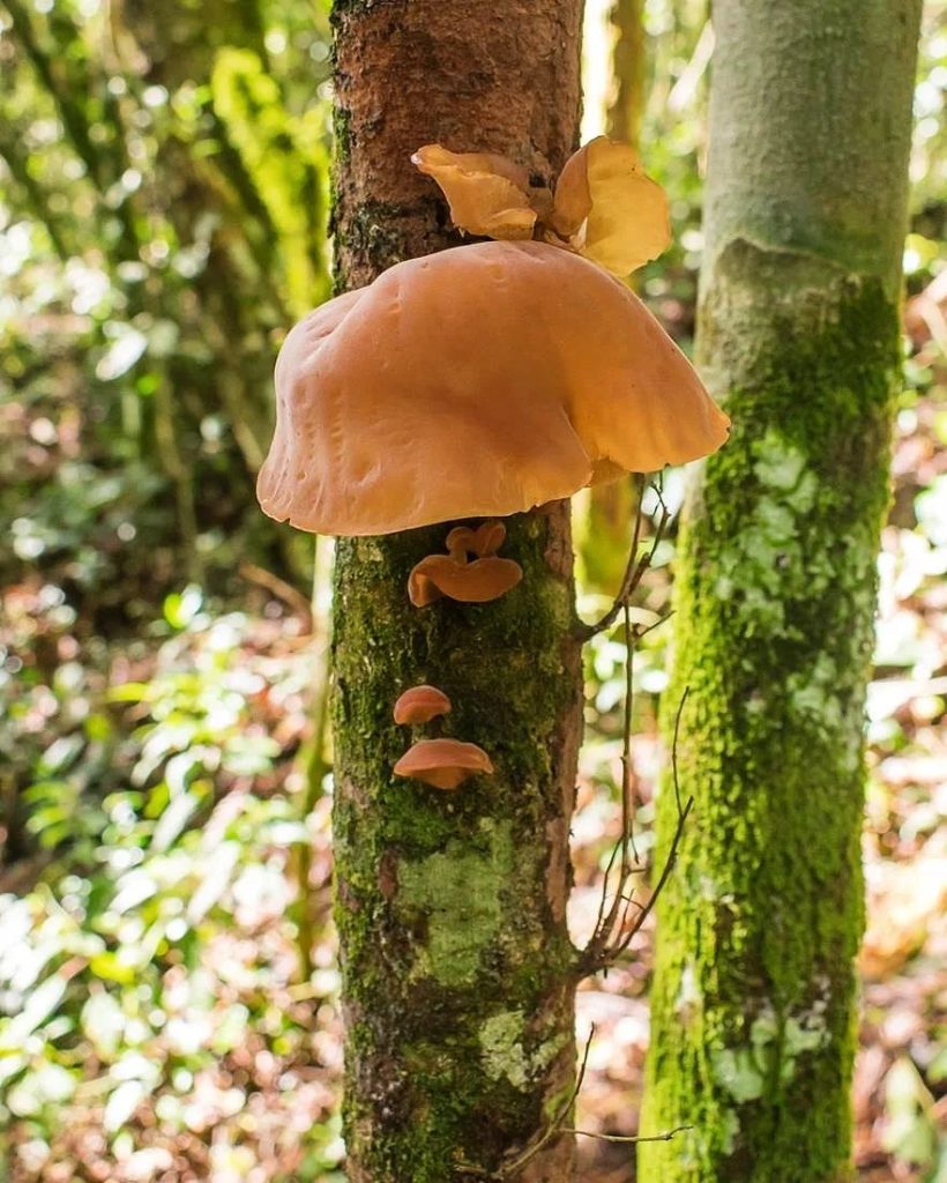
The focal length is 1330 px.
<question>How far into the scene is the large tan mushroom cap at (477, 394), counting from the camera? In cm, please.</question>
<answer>42</answer>
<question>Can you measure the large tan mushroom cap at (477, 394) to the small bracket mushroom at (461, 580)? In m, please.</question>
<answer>0.06</answer>
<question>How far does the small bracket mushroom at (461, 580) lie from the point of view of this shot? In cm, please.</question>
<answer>44</answer>
